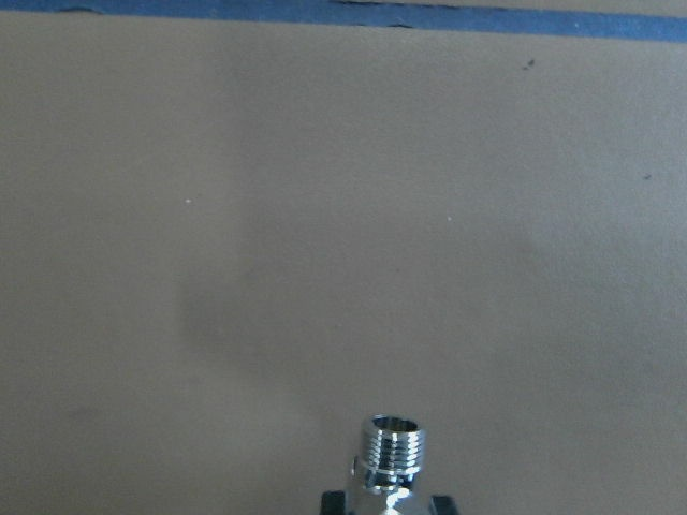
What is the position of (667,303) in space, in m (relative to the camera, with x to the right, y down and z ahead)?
(0.134, 0.020, 0.206)

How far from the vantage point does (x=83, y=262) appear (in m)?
0.207

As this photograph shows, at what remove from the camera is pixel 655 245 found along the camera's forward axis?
20.6 centimetres

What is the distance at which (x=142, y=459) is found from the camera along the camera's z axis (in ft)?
0.691

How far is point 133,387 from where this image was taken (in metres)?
0.209

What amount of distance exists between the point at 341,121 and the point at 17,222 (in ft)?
0.465

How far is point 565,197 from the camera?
0.206m

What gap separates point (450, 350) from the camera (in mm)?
209

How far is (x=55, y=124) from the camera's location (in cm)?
20.5

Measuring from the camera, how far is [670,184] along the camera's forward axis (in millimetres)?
205

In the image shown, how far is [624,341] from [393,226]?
0.108 m

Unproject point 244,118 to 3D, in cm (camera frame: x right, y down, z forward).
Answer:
(-4.1, -5.7, 20.4)

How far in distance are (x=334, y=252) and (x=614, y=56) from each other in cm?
14.1

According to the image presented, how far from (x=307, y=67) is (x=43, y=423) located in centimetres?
18.7

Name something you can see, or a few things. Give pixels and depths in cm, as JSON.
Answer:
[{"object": "chrome pipe", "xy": [393, 456], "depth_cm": 15.1}]
